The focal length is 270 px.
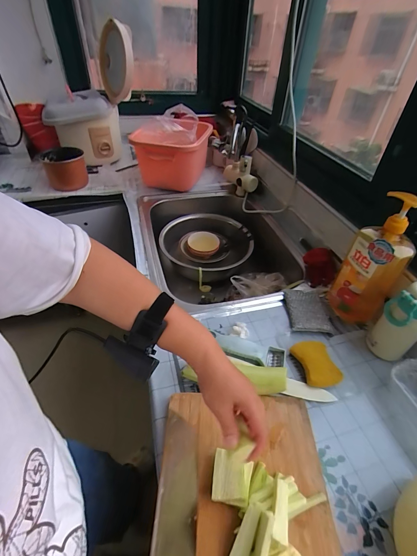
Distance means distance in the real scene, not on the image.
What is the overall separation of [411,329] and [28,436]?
0.610 metres

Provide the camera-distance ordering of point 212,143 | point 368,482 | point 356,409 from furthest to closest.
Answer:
1. point 212,143
2. point 356,409
3. point 368,482

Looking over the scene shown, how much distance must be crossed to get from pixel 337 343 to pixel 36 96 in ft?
4.703

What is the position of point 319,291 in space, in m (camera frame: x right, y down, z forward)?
(0.288, 0.034, 0.700)

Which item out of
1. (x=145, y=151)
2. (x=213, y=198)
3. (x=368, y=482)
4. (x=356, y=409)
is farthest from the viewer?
(x=213, y=198)

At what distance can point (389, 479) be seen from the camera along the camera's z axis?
41.4 cm

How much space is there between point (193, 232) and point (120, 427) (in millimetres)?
824

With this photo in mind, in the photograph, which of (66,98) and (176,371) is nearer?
(176,371)

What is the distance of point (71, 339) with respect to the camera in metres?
1.124

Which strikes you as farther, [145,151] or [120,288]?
[145,151]

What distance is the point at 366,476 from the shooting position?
0.417 meters

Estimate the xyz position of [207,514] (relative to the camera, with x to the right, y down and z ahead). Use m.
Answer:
(-0.002, 0.317, 0.363)

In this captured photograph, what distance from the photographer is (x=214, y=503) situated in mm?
370

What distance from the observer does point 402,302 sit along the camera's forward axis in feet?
1.623

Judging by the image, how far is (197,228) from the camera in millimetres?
1097

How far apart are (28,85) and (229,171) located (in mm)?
889

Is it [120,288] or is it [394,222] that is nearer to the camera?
[120,288]

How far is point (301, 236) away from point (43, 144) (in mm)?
1199

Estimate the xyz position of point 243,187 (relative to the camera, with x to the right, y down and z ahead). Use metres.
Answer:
(0.136, -0.354, 1.062)

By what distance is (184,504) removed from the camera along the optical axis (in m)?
0.374

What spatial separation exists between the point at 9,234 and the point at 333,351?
23.22 inches

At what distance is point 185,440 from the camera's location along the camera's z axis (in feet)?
1.366

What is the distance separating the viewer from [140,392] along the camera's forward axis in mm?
1151
